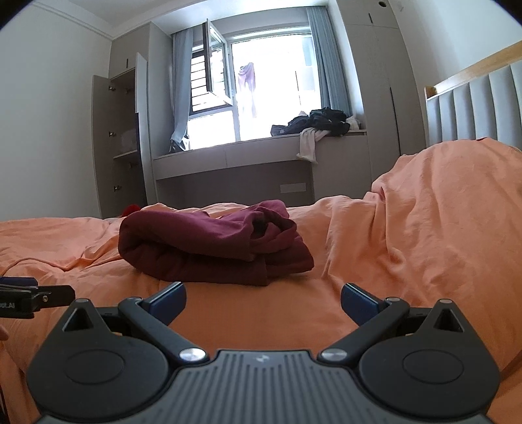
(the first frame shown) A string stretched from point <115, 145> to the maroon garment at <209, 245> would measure 2.54 m.
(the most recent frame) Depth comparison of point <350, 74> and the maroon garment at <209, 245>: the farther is point <350, 74>.
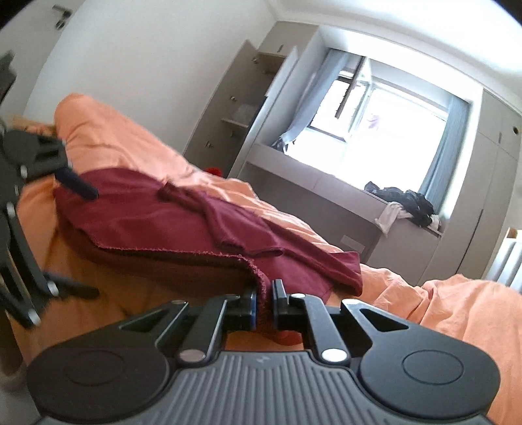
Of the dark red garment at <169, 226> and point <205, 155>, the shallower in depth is the dark red garment at <169, 226>.
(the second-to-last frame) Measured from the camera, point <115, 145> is 2.08 m away.
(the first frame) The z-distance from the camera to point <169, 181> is 2.23 m.
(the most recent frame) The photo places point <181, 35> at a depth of 1.44 m.
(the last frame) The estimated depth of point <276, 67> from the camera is 2.34 m.
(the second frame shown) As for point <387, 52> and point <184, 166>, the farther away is point <387, 52>.
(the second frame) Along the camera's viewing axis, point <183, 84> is 1.79 m out.
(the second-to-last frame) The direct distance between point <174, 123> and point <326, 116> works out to 1.57 m.
